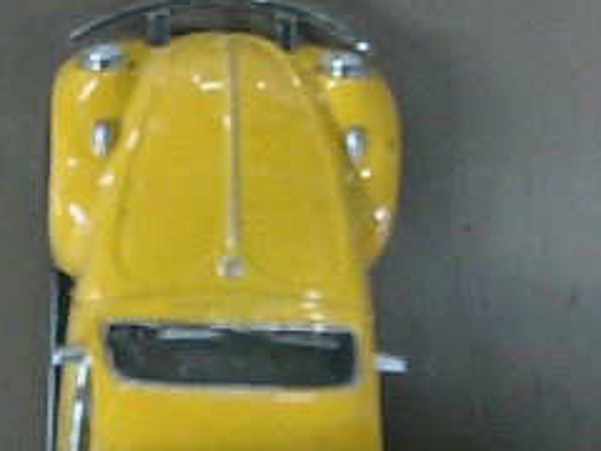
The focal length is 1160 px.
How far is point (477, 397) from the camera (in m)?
0.183
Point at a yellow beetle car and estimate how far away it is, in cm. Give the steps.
Location: (221, 184)
Opposite edges: (53, 351), (381, 355)
Size in the image = √((381 - 53)² + (355 - 351)²) = 328 px
Physical size ≈ 4.0 cm
Depth = focal length · physical size / size in the image = 1160 · 4.0 / 328 = 14.1 cm
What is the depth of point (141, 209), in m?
0.146
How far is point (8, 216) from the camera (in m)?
0.183
